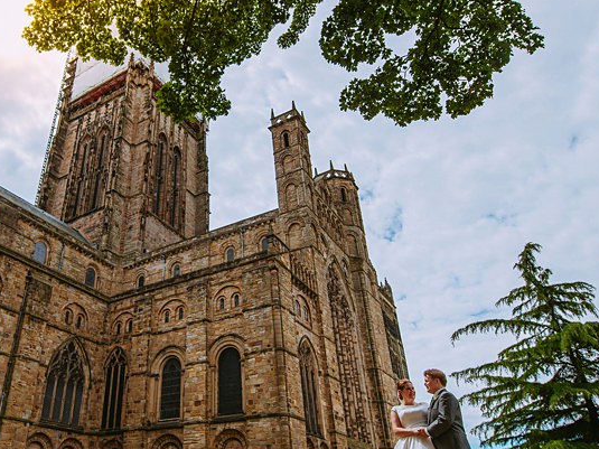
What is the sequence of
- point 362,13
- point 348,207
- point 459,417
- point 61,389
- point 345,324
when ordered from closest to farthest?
point 459,417 → point 362,13 → point 61,389 → point 345,324 → point 348,207

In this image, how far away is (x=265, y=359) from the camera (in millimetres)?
18443

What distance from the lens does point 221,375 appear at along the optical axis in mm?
19051

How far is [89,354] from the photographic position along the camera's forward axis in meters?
20.1

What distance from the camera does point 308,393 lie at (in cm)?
2038

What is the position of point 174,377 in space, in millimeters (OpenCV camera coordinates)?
(-5730, 6849, 19728)

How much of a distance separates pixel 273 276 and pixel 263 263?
782mm

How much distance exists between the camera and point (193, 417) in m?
18.1

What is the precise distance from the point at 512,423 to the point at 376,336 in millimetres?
18132

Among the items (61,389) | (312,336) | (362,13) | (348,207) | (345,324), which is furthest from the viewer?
(348,207)

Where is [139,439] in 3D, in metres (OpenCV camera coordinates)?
(-6.89, 9.14, 18.43)

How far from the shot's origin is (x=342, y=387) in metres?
24.3

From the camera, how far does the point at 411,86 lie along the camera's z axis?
25.0 feet

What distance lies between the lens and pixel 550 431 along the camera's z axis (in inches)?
426

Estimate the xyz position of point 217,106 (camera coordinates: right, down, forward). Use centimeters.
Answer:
(-148, -200, 782)

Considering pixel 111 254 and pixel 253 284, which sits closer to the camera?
pixel 253 284

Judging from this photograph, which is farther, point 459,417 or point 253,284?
point 253,284

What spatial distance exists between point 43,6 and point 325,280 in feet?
65.9

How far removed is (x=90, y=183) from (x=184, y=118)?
2496cm

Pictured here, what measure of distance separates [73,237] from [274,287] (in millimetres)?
11212

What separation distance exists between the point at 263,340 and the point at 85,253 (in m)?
11.1

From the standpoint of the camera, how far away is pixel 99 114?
32.1 meters
